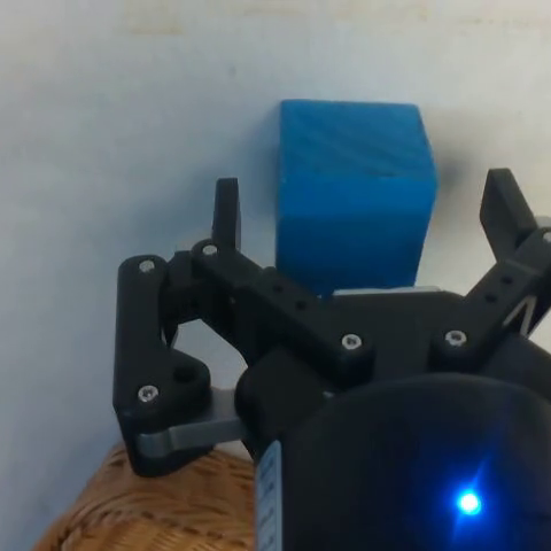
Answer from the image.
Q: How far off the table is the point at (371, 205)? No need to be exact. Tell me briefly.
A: Its height is 5 centimetres.
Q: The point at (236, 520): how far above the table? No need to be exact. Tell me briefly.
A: Its height is 6 centimetres.
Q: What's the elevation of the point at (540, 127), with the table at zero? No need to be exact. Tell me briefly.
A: It's 0 centimetres up.
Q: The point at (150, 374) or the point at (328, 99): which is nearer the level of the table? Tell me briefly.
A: It's the point at (328, 99).
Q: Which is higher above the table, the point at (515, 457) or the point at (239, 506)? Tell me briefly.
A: It's the point at (515, 457).
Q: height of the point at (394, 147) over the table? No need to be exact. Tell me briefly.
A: It's 3 centimetres up.
